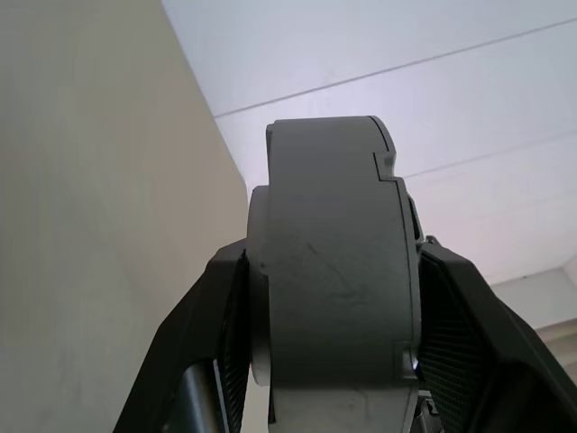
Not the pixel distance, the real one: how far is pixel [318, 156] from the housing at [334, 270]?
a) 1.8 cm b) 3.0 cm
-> b) 3.0 cm
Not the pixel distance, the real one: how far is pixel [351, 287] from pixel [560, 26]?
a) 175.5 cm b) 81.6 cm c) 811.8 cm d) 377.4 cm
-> b) 81.6 cm
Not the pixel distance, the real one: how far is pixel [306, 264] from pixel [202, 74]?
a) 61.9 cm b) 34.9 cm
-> a) 61.9 cm
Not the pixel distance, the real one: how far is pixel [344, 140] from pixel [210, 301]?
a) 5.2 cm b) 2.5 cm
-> a) 5.2 cm
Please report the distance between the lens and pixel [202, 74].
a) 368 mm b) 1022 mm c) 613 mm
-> c) 613 mm
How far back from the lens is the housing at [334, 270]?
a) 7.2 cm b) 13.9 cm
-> a) 7.2 cm
